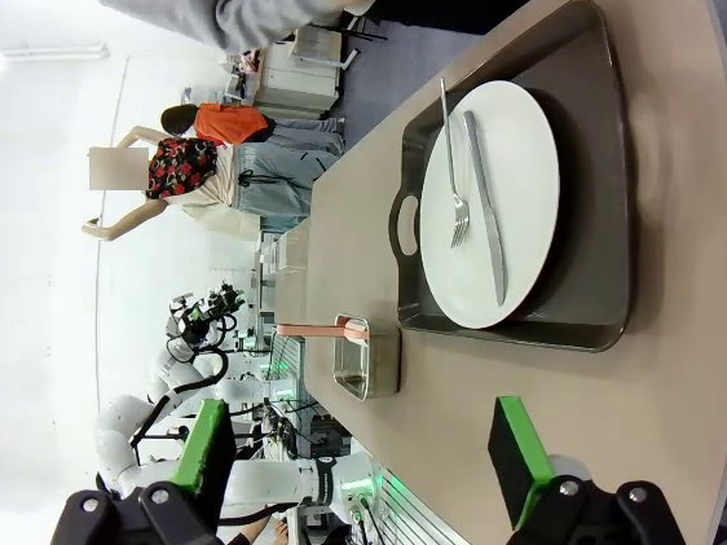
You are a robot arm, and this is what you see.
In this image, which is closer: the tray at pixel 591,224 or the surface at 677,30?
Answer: surface at 677,30
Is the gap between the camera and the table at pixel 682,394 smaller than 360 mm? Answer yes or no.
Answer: yes
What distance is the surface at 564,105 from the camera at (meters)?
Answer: 0.379
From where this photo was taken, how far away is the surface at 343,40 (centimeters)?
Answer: 429.6
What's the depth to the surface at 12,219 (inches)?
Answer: 161.4
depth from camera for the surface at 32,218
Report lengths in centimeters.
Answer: 420.4
